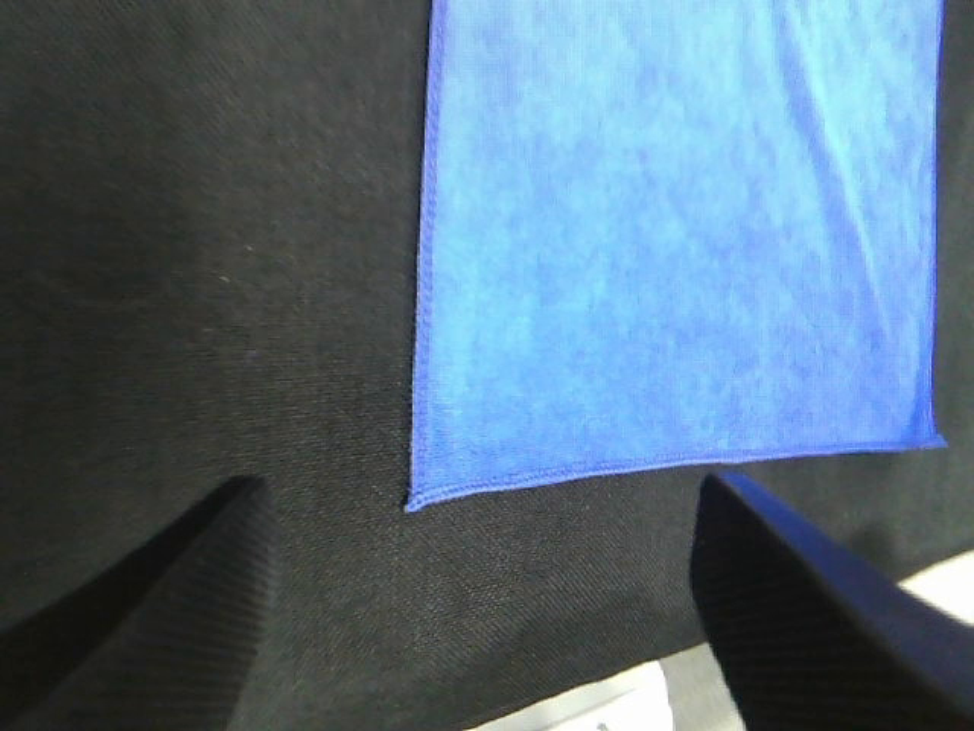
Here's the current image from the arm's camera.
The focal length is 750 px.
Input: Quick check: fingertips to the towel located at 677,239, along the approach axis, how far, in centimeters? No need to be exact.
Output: ~22cm
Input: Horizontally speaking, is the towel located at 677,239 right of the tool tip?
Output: yep
